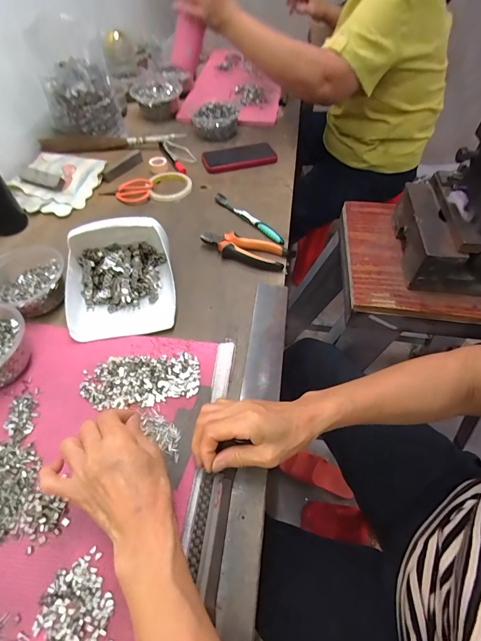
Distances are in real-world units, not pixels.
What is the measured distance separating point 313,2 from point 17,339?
1.289 metres

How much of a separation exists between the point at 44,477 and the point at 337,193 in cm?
109.4

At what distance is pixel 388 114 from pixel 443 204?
47.8 centimetres

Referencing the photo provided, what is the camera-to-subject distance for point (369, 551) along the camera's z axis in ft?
1.669

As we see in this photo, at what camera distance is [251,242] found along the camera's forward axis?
0.565m

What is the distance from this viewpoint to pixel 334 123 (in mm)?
1002

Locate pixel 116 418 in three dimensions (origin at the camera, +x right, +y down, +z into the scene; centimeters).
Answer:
(-12.2, 9.6, 31.8)

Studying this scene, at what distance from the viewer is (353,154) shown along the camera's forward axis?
3.330 feet

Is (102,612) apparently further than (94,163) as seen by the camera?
No

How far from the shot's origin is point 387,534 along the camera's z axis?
47.7cm

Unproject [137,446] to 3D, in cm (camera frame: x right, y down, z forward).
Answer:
(-9.4, 11.5, 29.7)

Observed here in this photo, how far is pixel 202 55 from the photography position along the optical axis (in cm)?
113.0

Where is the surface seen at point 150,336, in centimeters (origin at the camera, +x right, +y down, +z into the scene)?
(-12.8, 2.3, 45.8)

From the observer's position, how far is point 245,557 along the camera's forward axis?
0.319 meters

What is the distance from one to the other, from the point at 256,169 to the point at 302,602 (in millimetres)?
778

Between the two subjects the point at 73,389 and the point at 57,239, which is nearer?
the point at 73,389

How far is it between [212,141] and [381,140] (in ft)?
1.646

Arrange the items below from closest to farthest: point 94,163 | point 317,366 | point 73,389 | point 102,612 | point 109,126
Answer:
point 102,612
point 73,389
point 317,366
point 94,163
point 109,126

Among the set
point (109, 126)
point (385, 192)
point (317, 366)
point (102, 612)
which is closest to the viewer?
point (102, 612)

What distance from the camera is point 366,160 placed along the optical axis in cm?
99.6

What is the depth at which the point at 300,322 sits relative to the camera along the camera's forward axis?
1.089 m

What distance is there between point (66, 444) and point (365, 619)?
40.0 centimetres
